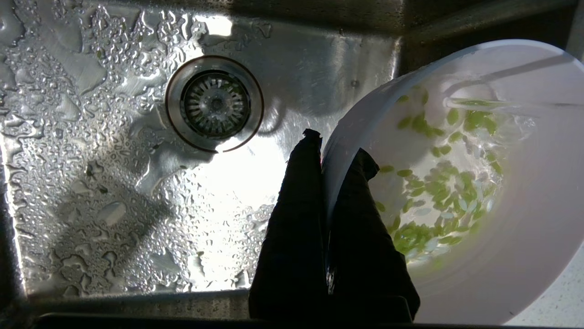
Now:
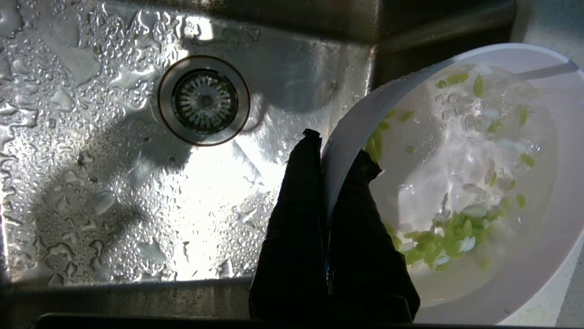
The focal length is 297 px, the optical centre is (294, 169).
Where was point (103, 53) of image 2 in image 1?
[107, 58]
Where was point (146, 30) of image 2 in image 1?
[150, 31]
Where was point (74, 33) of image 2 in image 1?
[76, 38]
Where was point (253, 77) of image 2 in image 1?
[266, 77]
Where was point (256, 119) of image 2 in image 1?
[270, 121]
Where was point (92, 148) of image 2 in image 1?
[100, 158]
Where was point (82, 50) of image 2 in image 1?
[86, 56]
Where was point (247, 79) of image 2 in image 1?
[259, 80]
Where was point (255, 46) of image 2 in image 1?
[268, 43]
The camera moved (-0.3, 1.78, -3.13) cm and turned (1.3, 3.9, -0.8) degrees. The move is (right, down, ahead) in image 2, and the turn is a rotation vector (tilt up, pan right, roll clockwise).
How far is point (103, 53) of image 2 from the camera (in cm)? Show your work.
In image 1: (107, 58)
Lens distortion: small
Without the rotation = (107, 58) rotated by (-1.3, -3.9, 0.8) degrees = (81, 58)
Parallax in x = 81 − 103 = -22 px
Pixels from centre = 81 − 294 = -213 px
Depth = (focal length × move right − pixels from centre × move ahead) ÷ parallax = (297 × (-0.3) − (-213) × (-3.13)) ÷ (-22) = (-89.1 − 666.69) ÷ (-22) = -755.79 ÷ (-22) = 34.4 cm
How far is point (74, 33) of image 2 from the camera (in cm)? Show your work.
In image 1: (76, 38)
Lens distortion: small
Without the rotation = (76, 38) rotated by (-1.3, -3.9, 0.8) degrees = (48, 36)
Parallax in x = 48 − 74 = -26 px
Pixels from centre = 48 − 294 = -246 px
Depth = (focal length × move right − pixels from centre × move ahead) ÷ parallax = (297 × (-0.3) − (-246) × (-3.13)) ÷ (-26) = (-89.1 − 769.98) ÷ (-26) = -859.08 ÷ (-26) = 33.0 cm
